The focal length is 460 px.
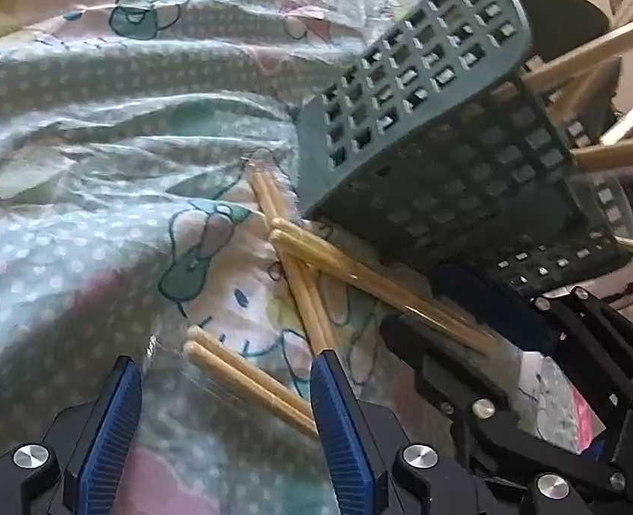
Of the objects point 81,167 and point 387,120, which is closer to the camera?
point 81,167

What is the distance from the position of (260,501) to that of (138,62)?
15.7 cm

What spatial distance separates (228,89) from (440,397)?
15.1 cm

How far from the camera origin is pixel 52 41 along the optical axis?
0.424 ft

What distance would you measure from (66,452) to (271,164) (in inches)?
5.58

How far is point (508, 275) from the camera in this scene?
0.833 feet

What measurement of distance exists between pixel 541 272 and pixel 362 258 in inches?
4.68

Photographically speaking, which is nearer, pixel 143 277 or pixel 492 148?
pixel 143 277

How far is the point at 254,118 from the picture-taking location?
196 millimetres

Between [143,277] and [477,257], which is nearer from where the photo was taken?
[143,277]

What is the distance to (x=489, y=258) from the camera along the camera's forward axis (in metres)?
0.240

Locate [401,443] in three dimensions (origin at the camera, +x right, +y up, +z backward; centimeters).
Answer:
(1.9, -3.8, -9.1)

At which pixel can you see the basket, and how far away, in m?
(439, 112), 0.151 m

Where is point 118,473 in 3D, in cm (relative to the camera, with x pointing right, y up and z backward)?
(-4.1, -4.8, -8.7)

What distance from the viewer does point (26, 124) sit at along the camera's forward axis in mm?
115

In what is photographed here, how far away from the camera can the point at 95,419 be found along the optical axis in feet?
0.279

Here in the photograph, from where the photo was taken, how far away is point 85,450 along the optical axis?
7.6 centimetres

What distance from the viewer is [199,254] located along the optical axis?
138 mm
